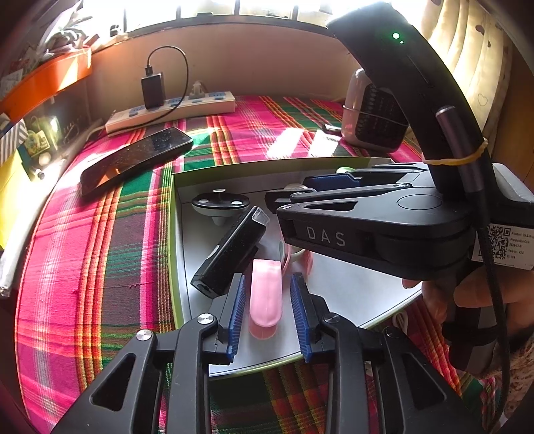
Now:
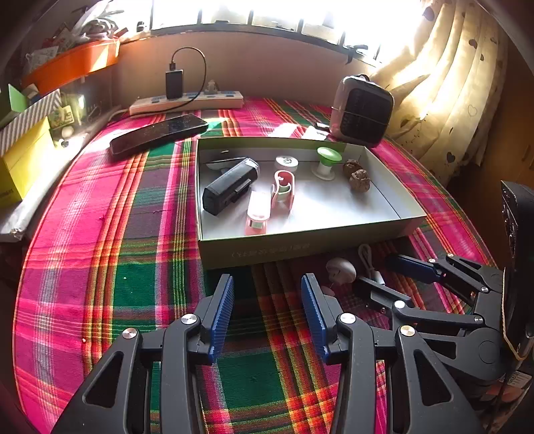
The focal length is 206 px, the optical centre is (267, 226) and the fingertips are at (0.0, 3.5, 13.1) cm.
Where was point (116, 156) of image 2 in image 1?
[85, 197]
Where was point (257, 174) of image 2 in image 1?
[265, 231]
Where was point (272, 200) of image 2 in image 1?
[283, 268]
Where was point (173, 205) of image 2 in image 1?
[152, 276]
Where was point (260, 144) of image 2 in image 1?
[260, 170]
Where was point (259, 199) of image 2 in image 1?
[264, 285]
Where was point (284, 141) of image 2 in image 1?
[290, 162]
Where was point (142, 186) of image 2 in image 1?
[114, 243]
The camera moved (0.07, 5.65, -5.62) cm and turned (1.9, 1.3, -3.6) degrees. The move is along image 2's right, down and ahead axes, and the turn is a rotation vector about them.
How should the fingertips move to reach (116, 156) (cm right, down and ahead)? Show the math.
Same point in image 1: (85, 197)
Lens distortion: too large to triangulate
Depth: about 21.8 cm
Right of the camera: about -21.0 cm
Down from the camera: about -9.8 cm
From the fingertips = (right, down, depth) - fingertips = (-21.0, -9.8, 21.8) - (0.0, 3.5, 13.1) = (-21.0, -13.3, 8.7) cm
Between the fingers? no
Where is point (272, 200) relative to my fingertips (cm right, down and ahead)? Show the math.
Same point in image 1: (283, 268)
Lens distortion: small
With the camera's turn undone = (283, 268) rotated by (-1.9, -1.3, 3.6) degrees = (276, 276)
Parallax in y = 276 - 200 = 76 px
Pixels from centre = 276 - 226 = 50 px
Depth = (focal length * move down - pixels from centre * move ahead) / parallax = (206 * 5.65 - 50 * (-5.62)) / 76 = (1163.9 - (-281)) / 76 = 1444.9 / 76 = 19.0 cm
Right of the camera = (x - centre x) * depth / focal length = (272 - 267) * 19.0 / 206 = 0.5 cm
Down from the camera = (y - centre y) * depth / focal length = (200 - 226) * 19.0 / 206 = -2.4 cm
From the fingertips = (right, down, depth) - fingertips = (0.5, -2.4, 19.0) - (0.0, 3.5, 13.1) = (0.5, -5.9, 5.9) cm
Between the fingers? no
